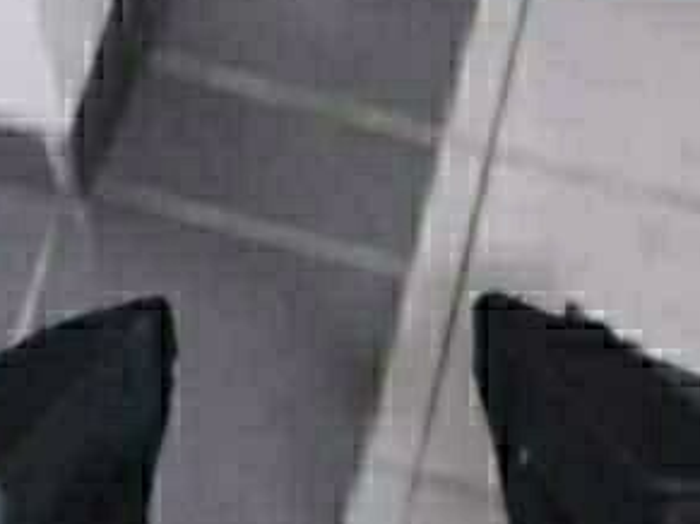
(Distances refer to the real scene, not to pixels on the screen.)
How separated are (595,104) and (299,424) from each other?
13.52 inches

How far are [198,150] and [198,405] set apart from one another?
19.5 centimetres

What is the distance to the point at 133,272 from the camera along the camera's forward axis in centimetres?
118.6

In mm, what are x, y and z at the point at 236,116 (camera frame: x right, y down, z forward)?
(-86, -111, 1221)

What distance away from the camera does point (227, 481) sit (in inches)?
45.31

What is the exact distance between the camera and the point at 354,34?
1246 mm

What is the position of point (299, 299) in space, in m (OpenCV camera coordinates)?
(-0.038, 0.028, 1.189)

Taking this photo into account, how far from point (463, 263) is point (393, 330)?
75 mm

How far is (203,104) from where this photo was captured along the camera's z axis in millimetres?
1221

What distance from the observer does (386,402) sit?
1.17 m

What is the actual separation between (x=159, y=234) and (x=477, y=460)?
28.9cm

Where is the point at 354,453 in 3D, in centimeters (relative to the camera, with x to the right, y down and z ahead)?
(0.3, 14.0, 116.3)

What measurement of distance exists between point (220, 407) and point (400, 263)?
17.4 centimetres

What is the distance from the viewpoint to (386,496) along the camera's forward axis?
3.795 ft

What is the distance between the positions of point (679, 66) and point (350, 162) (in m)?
0.28

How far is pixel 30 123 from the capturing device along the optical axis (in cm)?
105.1

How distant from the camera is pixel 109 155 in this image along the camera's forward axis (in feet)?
3.96

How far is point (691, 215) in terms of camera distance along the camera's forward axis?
123.2 centimetres
